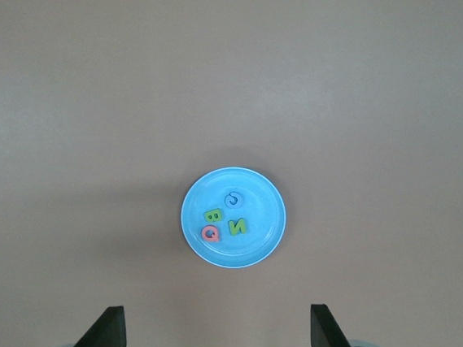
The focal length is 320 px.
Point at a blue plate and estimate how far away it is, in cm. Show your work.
Location: (233, 218)
Edge pixels: (180, 217), (286, 217)
Span in pixels = 286 - 180 = 106 px
True span ≈ 20.0 cm
Depth = focal length * true span / span in pixels = 320 * 20.0 / 106 = 60.4 cm
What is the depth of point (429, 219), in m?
0.620
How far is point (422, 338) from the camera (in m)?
0.671
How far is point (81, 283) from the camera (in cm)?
64.7
